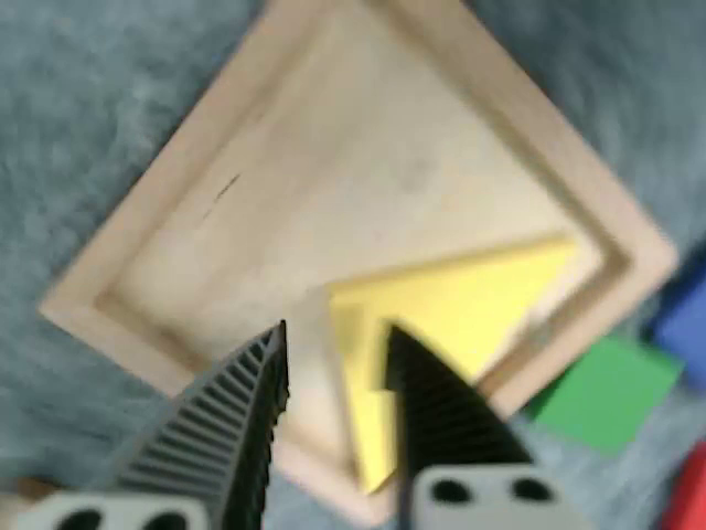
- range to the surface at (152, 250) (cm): 13.6
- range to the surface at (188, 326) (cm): 14.7
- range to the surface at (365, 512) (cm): 17.3
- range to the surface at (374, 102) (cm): 12.6
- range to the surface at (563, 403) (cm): 16.0
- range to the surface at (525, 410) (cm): 16.8
